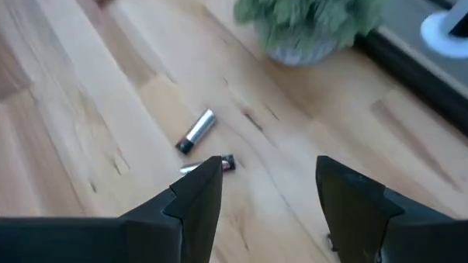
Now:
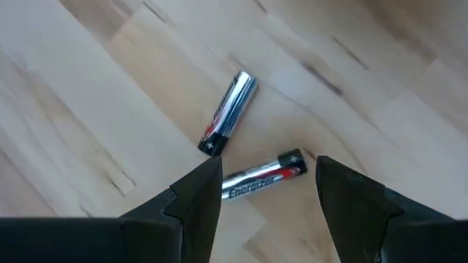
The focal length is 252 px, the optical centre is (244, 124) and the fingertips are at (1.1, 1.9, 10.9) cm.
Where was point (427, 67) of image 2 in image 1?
[309, 123]
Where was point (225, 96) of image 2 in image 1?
[196, 121]
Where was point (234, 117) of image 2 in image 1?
[200, 133]
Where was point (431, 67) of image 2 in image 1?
[312, 123]
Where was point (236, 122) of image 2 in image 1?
[200, 136]
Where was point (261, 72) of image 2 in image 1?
[220, 113]
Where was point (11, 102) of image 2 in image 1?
[69, 111]
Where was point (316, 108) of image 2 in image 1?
[246, 136]
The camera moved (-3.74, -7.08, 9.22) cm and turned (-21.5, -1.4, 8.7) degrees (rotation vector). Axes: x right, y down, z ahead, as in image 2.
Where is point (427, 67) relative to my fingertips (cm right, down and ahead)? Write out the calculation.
Match in image 1: (309, 123)
Lens distortion: small
With the camera's turn undone = (309, 123) rotated by (21.5, 1.4, -8.7) degrees = (313, 12)
Disparity in x = 313 - 427 = -114 px
Pixels from centre = 313 - 244 = 69 px
Depth = (focal length · move right - pixels from centre · move ahead) / disparity = (252 · (-3.74) - 69 · 9.22) / (-114) = (-942.48 - 636.18) / (-114) = -1578.66 / (-114) = 13.8 cm
Right of the camera = (x - centre x) · depth / focal length = (427 - 244) · 13.8 / 252 = 10.0 cm
Down from the camera = (y - centre y) · depth / focal length = (67 - 124) · 13.8 / 252 = -3.1 cm
From the fingertips = (right, down, depth) - fingertips = (10.0, -3.1, 13.8) - (1.1, 1.9, 10.9) = (8.9, -5.0, 2.9) cm
Between the fingers? no
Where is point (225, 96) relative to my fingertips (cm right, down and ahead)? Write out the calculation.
Match in image 1: (196, 121)
Lens distortion: small
With the camera's turn undone = (196, 121) rotated by (21.5, 1.4, -8.7) degrees = (192, 30)
Disparity in y = 30 - 96 = -66 px
Pixels from centre = 30 - 124 = -94 px
Depth = (focal length · move down - pixels from centre · move ahead) / disparity = (252 · (-7.08) - (-94) · 9.22) / (-66) = (-1784.16 - (-866.68)) / (-66) = -917.48 / (-66) = 13.9 cm
Right of the camera = (x - centre x) · depth / focal length = (225 - 244) · 13.9 / 252 = -1.0 cm
Down from the camera = (y - centre y) · depth / focal length = (96 - 124) · 13.9 / 252 = -1.5 cm
From the fingertips = (right, down, depth) - fingertips = (-1.0, -1.5, 13.9) - (1.1, 1.9, 10.9) = (-2.1, -3.4, 3.0) cm
Between the fingers? no
